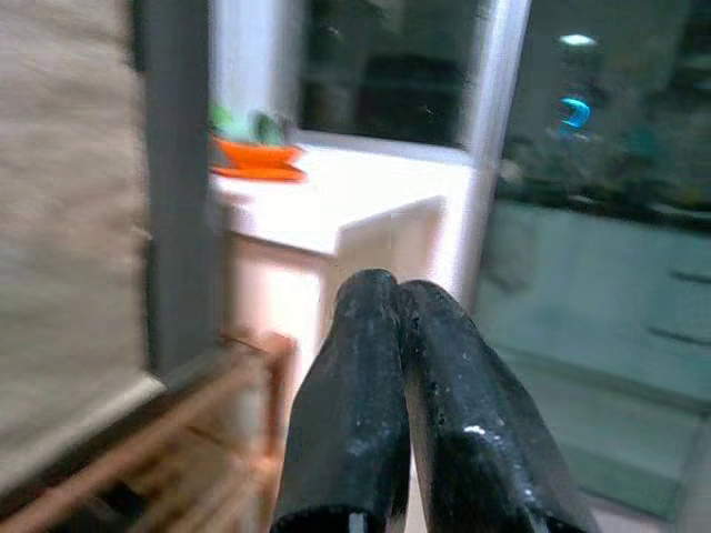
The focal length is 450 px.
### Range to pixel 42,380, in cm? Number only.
29.6

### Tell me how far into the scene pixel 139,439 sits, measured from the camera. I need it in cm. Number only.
37.7

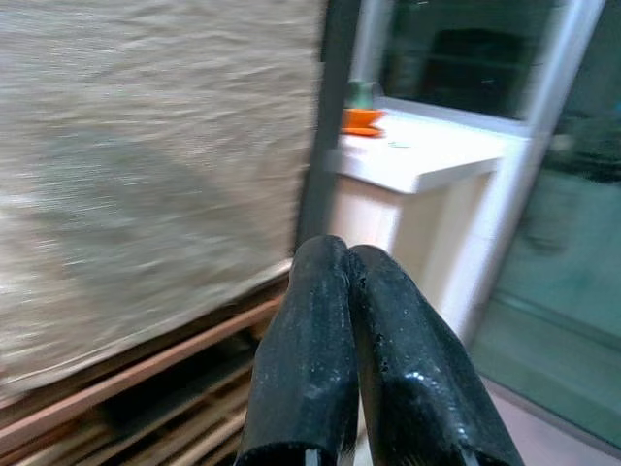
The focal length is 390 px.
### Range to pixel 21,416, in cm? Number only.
31.4

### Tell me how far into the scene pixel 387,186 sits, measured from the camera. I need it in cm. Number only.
66.1

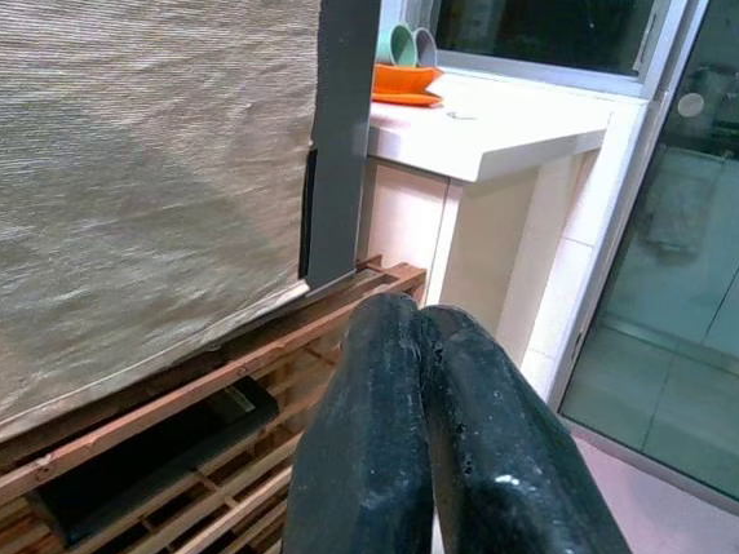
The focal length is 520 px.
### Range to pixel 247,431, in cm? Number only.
59.3

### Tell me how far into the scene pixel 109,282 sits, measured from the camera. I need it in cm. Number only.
32.8

